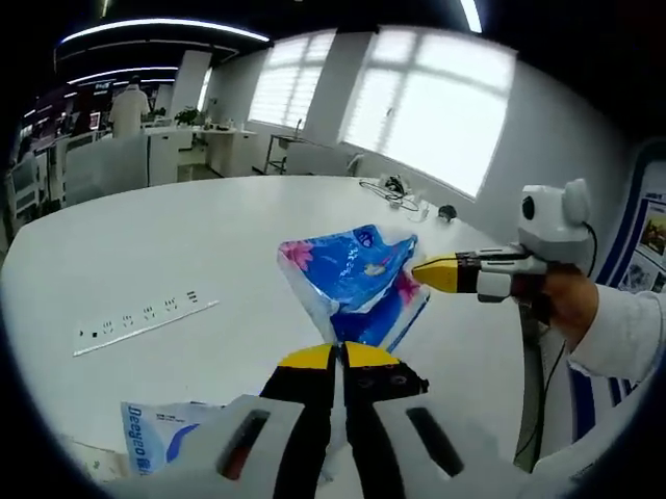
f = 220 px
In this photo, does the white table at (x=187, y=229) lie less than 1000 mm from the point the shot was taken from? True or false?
True.
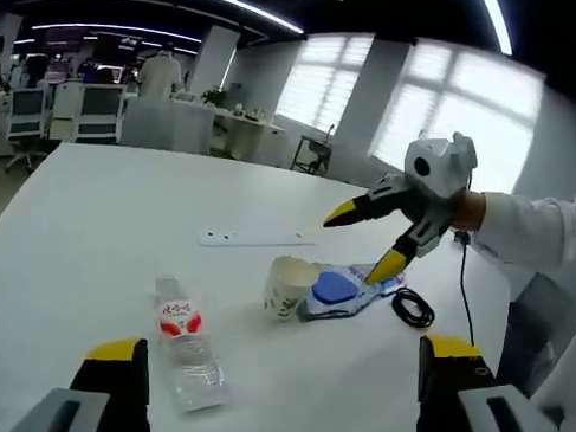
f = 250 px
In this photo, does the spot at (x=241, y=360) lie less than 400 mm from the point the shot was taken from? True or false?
True.
